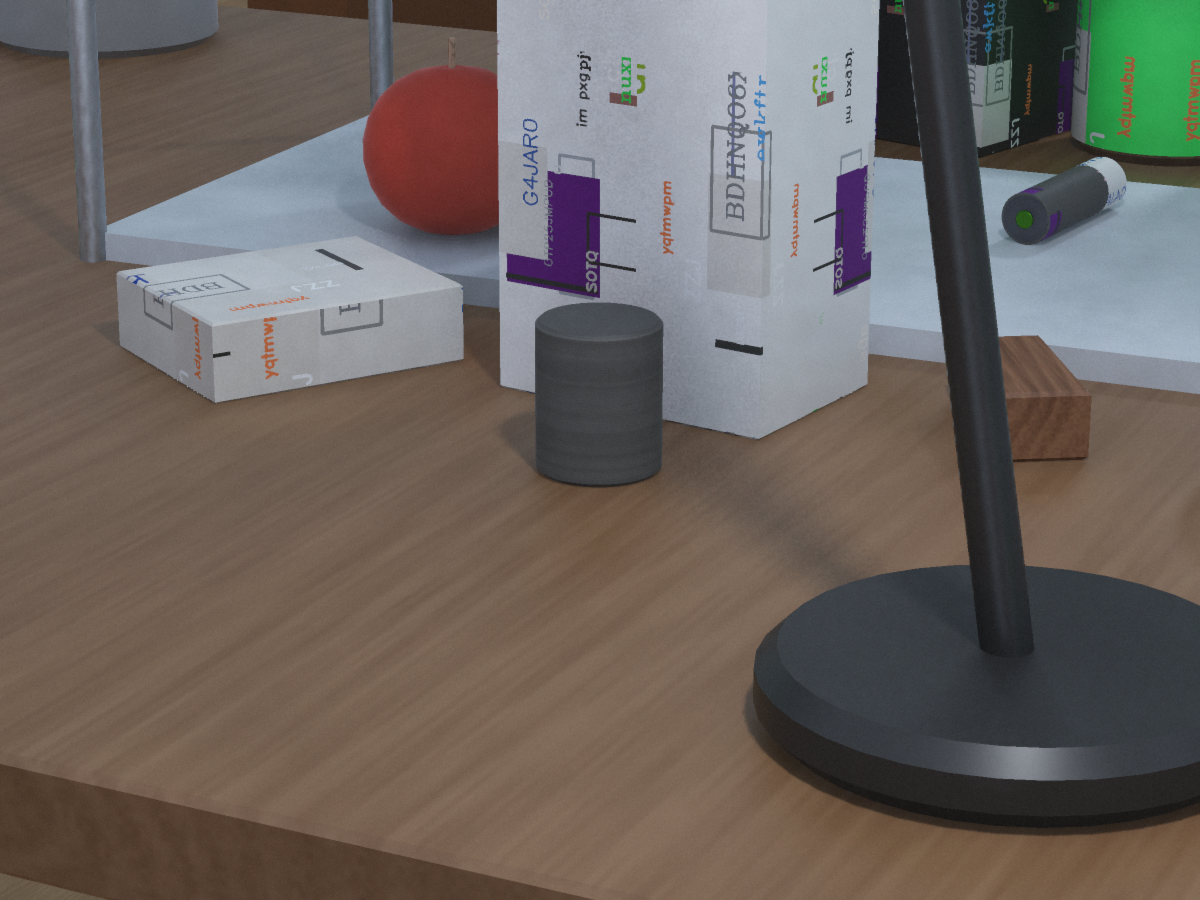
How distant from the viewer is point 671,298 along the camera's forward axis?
0.865 metres

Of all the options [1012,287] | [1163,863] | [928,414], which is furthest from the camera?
[1012,287]

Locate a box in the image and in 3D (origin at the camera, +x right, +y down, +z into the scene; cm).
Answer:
(289, 318), at (-9.2, -3.9, 89.7)

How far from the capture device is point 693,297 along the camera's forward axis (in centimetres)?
86.0

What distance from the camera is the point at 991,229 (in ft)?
3.452

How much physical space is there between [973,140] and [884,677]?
11.7cm

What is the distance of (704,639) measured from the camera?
719mm

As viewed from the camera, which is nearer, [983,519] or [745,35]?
[983,519]

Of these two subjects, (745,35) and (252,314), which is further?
(252,314)

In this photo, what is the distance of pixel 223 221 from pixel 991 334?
47.0cm

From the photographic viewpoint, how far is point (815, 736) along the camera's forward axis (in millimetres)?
636

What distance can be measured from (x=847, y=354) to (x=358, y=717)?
0.886 ft

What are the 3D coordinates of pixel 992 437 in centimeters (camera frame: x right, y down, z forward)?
(8.5, -0.3, 65.1)

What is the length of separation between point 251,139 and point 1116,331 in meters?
0.432

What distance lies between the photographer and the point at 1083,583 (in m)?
0.705

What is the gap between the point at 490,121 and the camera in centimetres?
101.3

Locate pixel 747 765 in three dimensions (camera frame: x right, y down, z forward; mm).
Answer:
(32, 68, 651)

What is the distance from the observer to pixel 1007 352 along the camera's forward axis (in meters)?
0.874
